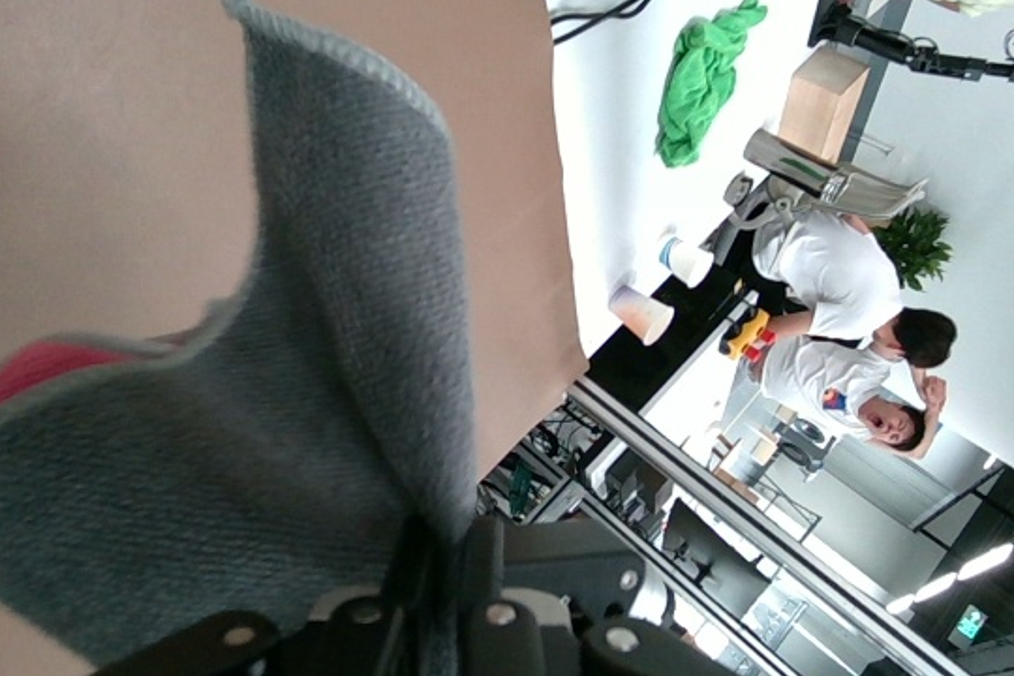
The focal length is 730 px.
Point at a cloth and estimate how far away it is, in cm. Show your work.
Pixel: (701, 83)
Opposite edges: (664, 162), (728, 10)
Apparent size = √((728 - 664)² + (162 - 10)²) = 165 px
Actual size ≈ 20.9 cm
Distance from the camera = focal length · actual size / apparent size = 730 · 20.9 / 165 = 92.5 cm
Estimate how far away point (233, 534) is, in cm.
15.2
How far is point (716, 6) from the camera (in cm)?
91.7
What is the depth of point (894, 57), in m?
1.209
